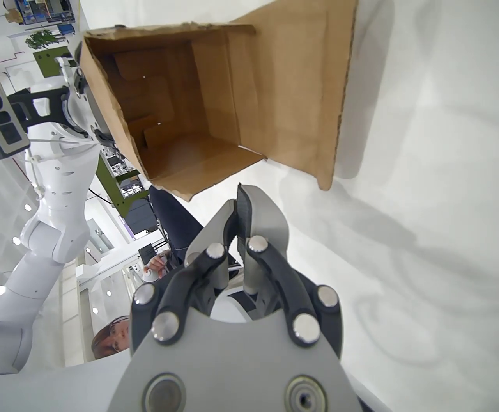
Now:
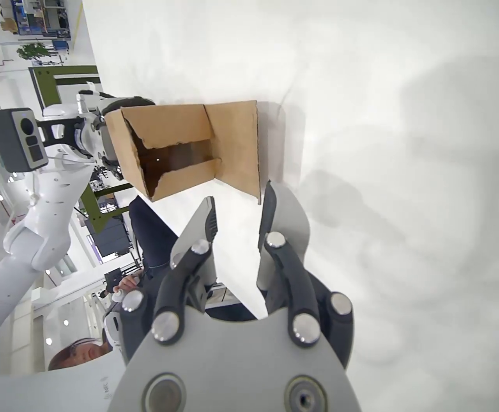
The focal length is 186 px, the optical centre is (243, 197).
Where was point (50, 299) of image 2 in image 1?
[92, 274]
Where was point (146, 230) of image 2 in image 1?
[168, 214]
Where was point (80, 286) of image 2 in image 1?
[117, 261]
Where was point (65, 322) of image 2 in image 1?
[108, 293]
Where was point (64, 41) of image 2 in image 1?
[69, 24]
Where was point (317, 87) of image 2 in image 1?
out of view
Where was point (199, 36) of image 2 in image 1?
out of view
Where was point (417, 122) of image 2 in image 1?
out of view
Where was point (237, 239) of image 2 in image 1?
hidden
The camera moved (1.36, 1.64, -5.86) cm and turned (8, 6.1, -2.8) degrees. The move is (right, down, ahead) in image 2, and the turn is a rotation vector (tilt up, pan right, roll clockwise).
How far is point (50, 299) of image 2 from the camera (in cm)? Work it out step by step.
Match in image 1: (92, 274)
Lens distortion: too large to triangulate
Depth ≈ 464.3 cm
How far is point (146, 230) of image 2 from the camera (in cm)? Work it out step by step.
Match in image 1: (168, 214)
Lens distortion: small
With the camera's turn undone = (168, 214) rotated by (-8, -6.1, 2.8) degrees = (140, 238)
Shift in y = 238 - 230 = 8 px, too small to triangulate
Depth ≈ 72.3 cm
